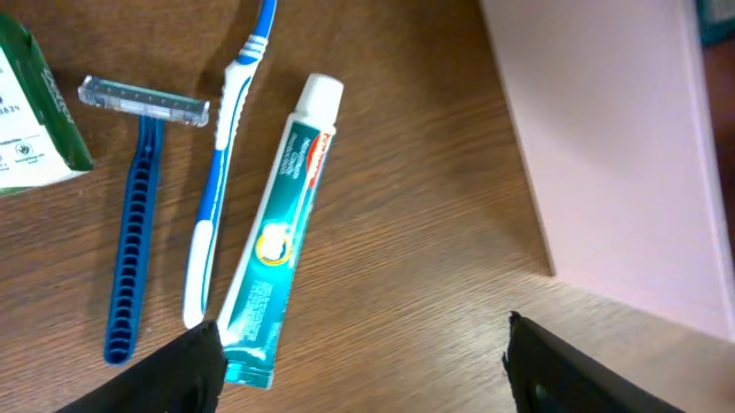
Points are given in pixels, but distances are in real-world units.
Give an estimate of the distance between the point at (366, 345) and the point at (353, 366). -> About 0.013 m.
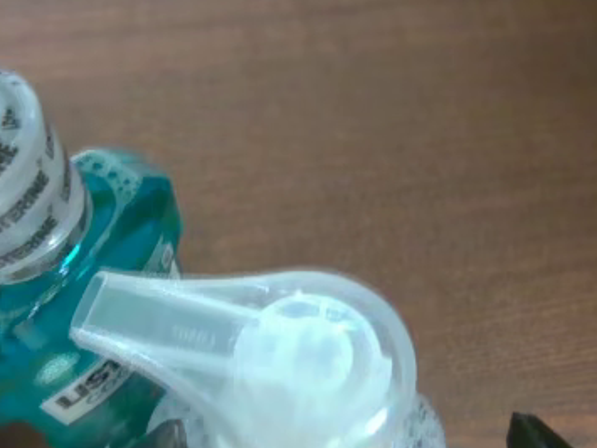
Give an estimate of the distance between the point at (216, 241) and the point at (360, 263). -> About 0.077 m.
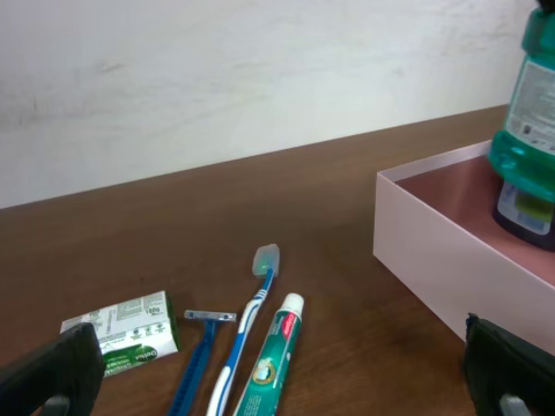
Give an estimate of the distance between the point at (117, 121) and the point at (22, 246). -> About 0.210 m.
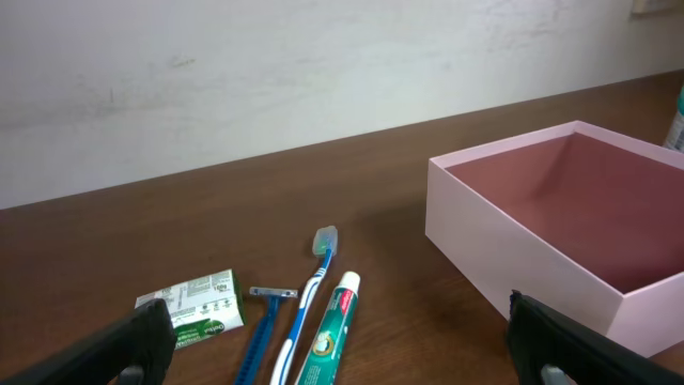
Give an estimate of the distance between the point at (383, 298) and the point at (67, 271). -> About 0.358 m.
